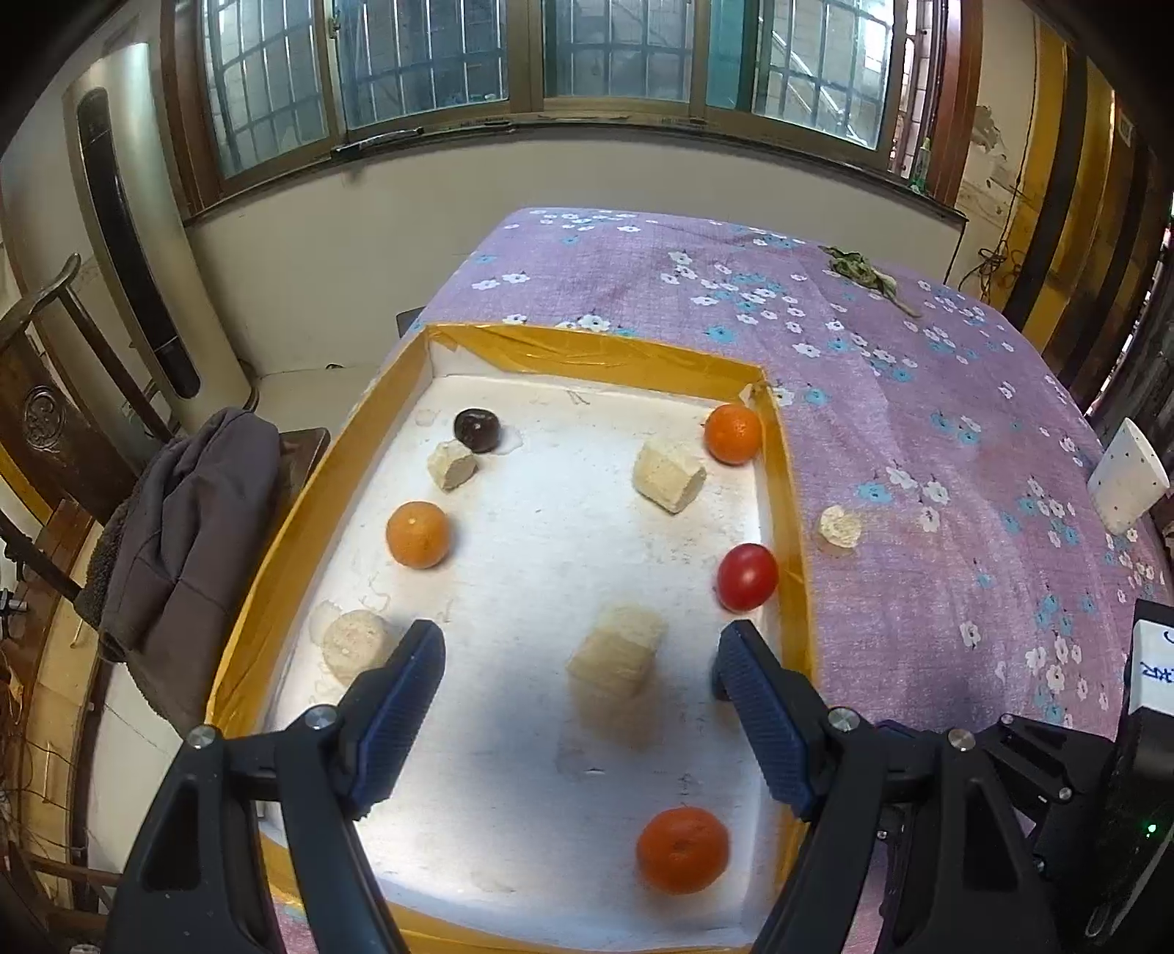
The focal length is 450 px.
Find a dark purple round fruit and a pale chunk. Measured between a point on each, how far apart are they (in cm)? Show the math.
Dark purple round fruit: at (478, 428), depth ≈ 24.6 cm
Pale chunk: at (666, 472), depth ≈ 22.3 cm
Offset in the image plane ≈ 10.4 cm
Depth offset = 24.6 - 22.3 = 2.3 cm
Total distance = sqrt(offset in the image plane^2 + depth offset^2) = sqrt(10.4^2 + 2.3^2) = 10.7 cm
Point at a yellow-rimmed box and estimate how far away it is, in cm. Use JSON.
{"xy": [503, 839], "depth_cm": 13.9}
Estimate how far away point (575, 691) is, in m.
0.180
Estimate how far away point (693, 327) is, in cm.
36.1
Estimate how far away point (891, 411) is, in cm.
29.0
